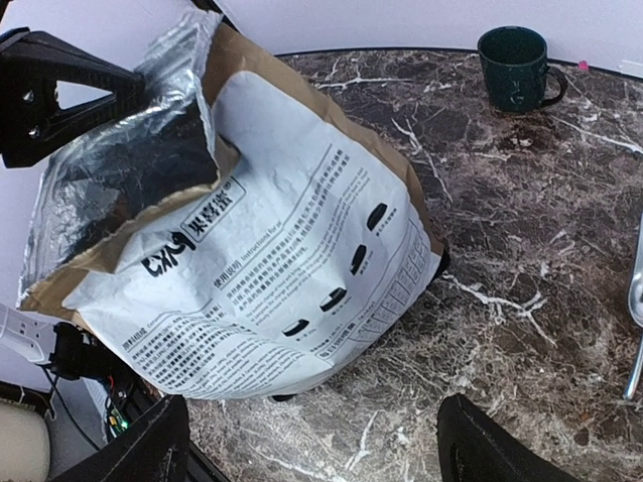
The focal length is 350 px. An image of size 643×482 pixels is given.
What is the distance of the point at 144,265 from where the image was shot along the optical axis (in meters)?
0.176

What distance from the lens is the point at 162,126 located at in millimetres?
136

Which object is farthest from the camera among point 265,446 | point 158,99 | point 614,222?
point 265,446

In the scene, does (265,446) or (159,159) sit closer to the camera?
(159,159)

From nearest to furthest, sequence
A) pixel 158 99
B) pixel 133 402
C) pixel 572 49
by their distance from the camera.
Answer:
pixel 158 99 → pixel 572 49 → pixel 133 402

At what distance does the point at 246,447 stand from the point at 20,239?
1.935ft

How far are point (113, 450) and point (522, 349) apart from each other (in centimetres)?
32.7

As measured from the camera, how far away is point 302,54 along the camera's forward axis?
2.228 feet

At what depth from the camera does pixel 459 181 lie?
0.386m

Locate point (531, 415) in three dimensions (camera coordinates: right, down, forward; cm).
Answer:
(19.2, 15.8, 24.6)

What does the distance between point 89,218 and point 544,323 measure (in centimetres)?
36.6

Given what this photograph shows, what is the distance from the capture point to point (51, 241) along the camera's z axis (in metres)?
0.151

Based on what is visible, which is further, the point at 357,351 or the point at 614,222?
the point at 614,222

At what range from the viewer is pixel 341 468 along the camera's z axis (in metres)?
0.302

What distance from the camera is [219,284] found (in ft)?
0.604

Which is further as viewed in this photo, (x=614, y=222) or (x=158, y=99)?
(x=614, y=222)

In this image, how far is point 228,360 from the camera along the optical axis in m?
0.210

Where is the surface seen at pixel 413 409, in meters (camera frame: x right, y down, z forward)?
(0.090, 0.163, 0.300)

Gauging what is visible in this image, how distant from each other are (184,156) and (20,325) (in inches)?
18.17

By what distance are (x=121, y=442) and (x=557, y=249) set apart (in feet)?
1.233

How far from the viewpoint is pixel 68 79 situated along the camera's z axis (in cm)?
12.4

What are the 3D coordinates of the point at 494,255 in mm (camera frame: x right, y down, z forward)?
(180, 15, 330)

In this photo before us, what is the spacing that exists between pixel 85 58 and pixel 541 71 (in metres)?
0.438
